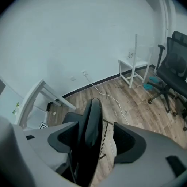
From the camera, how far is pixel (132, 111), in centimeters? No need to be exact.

68 centimeters.

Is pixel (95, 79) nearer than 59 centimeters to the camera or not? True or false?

false

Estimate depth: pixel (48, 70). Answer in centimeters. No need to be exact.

Depth: 81 centimeters.

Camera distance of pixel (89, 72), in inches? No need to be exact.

About 40 inches from the camera.

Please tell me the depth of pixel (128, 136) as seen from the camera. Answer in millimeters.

55 millimeters.

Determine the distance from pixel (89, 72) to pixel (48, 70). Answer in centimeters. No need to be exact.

roughly 77 centimeters

